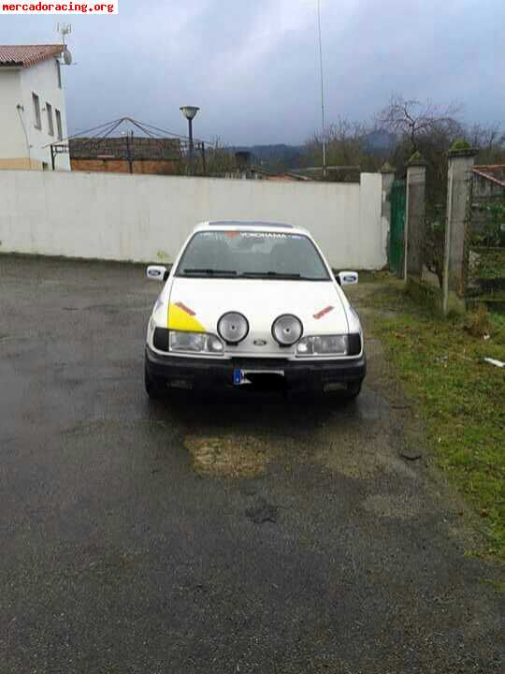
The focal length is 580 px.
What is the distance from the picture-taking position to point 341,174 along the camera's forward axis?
2933 cm

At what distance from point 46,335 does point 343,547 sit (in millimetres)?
5736

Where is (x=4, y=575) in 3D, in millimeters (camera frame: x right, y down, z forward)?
(-1188, 1139, 2779)

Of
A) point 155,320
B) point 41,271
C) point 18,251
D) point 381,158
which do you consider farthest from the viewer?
point 381,158

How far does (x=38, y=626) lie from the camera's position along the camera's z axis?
2439mm

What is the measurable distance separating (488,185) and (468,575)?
7407mm

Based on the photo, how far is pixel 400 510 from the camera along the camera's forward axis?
11.5 feet

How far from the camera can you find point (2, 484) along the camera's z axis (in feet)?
12.1

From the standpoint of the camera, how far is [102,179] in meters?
16.4

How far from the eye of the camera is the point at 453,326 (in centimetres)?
786

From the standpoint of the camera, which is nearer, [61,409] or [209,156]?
[61,409]

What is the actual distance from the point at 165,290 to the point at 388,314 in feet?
17.0

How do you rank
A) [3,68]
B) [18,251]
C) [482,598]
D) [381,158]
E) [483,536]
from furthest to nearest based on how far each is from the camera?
1. [381,158]
2. [3,68]
3. [18,251]
4. [483,536]
5. [482,598]

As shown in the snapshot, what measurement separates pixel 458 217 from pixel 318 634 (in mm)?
6632

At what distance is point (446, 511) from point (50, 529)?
7.49 ft

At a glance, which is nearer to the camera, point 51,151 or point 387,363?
point 387,363

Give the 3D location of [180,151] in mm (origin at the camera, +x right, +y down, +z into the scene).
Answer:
(-3659, -9372, 29328)

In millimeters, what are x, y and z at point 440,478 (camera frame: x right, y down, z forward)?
(1253, 947, 3883)

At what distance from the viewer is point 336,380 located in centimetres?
452

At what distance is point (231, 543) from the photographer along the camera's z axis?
3.08 metres

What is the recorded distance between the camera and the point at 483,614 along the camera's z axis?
2.59 meters

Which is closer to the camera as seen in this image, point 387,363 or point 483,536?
point 483,536

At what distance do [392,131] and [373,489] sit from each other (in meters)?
24.4
